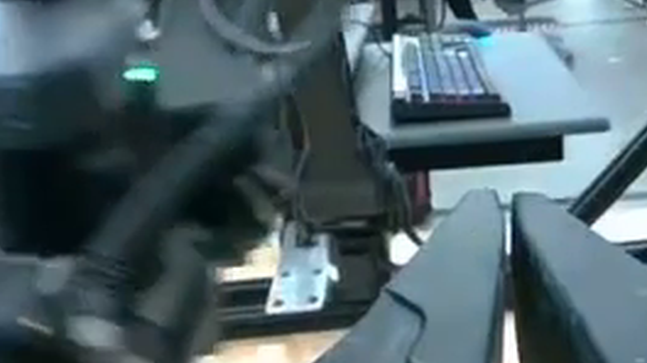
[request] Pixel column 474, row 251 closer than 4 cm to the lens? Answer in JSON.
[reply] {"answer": false}
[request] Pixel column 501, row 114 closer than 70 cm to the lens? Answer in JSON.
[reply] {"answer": false}
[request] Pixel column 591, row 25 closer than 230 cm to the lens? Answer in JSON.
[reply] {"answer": false}
